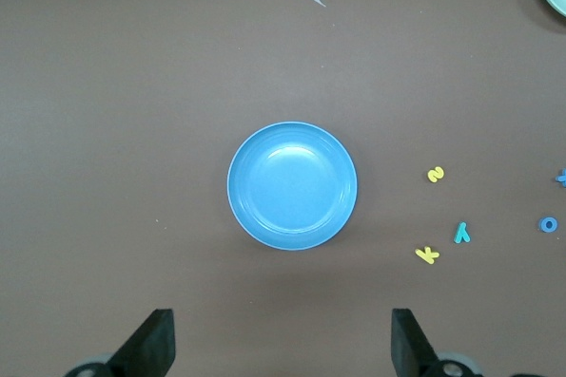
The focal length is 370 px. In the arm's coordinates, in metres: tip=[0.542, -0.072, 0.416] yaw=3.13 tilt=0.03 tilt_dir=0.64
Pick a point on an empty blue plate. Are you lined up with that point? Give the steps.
Empty blue plate: pixel (292, 185)
Spot straight below the gripper: (307, 188)
Error right in the picture ≈ -0.024 m
Error up in the picture ≈ 0.006 m
Picture right, in the arm's axes = (cos(yaw), sin(yaw)) = (cos(3.13), sin(3.13)) = (-1.000, 0.012)
Picture up, in the arm's axes = (-sin(yaw), cos(yaw)) = (-0.012, -1.000)
Move = error right × picture right + error up × picture up = -0.024 × (-1.000, 0.012) + 0.006 × (-0.012, -1.000) = (0.024, -0.006) m
New position = tip + move = (0.542, -0.072) + (0.024, -0.006) = (0.566, -0.078) m
Distance to move = √(0.024² + (-0.006)²) = 0.025 m
Lined up (within 0.02 m)? 0.025 ≥ 0.02, so no
